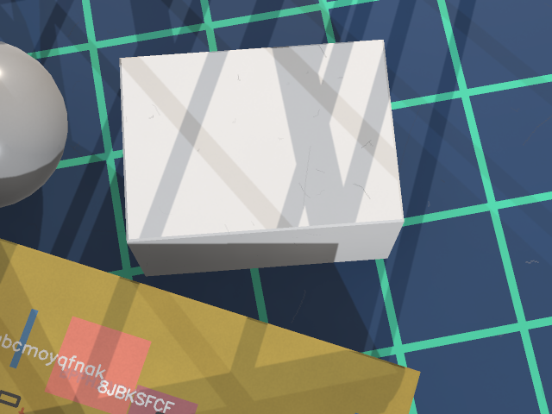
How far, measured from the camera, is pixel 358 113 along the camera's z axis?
1.292 ft

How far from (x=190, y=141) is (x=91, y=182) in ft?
0.248

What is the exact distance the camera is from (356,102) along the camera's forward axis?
0.395 metres

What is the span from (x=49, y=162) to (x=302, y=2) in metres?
0.137

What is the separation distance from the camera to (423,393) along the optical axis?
42.6cm

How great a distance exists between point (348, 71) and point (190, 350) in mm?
119

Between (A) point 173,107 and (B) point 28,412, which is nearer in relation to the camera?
(B) point 28,412

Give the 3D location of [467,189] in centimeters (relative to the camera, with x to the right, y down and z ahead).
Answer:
(8.0, -0.7, 44.9)

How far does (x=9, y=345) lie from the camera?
0.362 metres

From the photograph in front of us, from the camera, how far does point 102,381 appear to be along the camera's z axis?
35.9cm

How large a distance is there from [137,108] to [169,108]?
0.012 meters

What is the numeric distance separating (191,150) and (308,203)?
47mm

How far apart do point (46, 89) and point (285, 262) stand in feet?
0.382

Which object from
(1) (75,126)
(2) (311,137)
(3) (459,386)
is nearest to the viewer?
(2) (311,137)

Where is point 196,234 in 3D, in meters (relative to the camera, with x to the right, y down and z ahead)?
(-0.028, 0.010, 0.381)

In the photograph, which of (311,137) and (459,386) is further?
(459,386)

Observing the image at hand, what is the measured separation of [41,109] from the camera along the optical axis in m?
0.402

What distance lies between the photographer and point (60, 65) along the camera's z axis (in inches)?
18.25

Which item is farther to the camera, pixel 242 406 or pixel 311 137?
pixel 311 137

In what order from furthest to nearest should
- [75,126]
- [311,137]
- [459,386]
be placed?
[75,126]
[459,386]
[311,137]

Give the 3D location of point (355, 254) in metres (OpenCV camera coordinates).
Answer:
(0.032, 0.019, 0.427)

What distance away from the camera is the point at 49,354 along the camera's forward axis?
1.185 ft

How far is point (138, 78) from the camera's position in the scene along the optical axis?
0.397m
